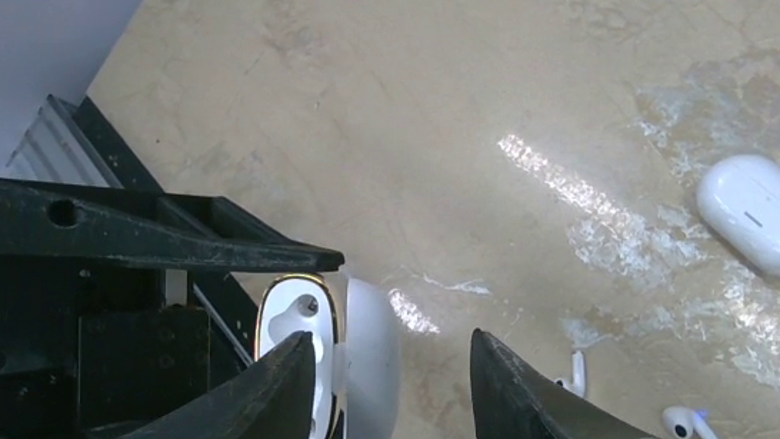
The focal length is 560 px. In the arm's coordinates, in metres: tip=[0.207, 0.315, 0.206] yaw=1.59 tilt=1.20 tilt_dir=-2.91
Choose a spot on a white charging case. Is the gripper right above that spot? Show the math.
White charging case: pixel (779, 223)
Where the gripper would land: (558, 386)
Error right in the image ~ 0.111 m
Error up in the image ~ 0.067 m
Image right, in the arm's axes = (cos(yaw), sin(yaw)) = (cos(1.59), sin(1.59)) = (-0.019, 1.000)
Image up, in the arm's axes = (-sin(yaw), cos(yaw)) = (-1.000, -0.019)
Move = error right * image right + error up * image up = 0.111 * (-0.019, 1.000) + 0.067 * (-1.000, -0.019) = (-0.069, 0.110) m
Goal = tip + move = (0.207, 0.315) + (-0.069, 0.110) = (0.138, 0.425) m
Length of the move = sqrt((-0.069)**2 + 0.110**2) = 0.130 m
Lined up (within 0.02 m)? 0.130 >= 0.02, so no
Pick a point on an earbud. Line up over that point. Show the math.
Earbud: pixel (685, 422)
Where the gripper would land: (558, 386)
Error right in the image ~ 0.061 m
Error up in the image ~ -0.020 m
Image right, in the arm's axes = (cos(yaw), sin(yaw)) = (cos(1.59), sin(1.59)) = (-0.019, 1.000)
Image up, in the arm's axes = (-sin(yaw), cos(yaw)) = (-1.000, -0.019)
Move = error right * image right + error up * image up = 0.061 * (-0.019, 1.000) + (-0.020) * (-1.000, -0.019) = (0.019, 0.061) m
Goal = tip + move = (0.207, 0.315) + (0.019, 0.061) = (0.226, 0.376) m
Length of the move = sqrt(0.019**2 + 0.061**2) = 0.064 m
Already lined up (within 0.02 m)? 0.064 >= 0.02, so no
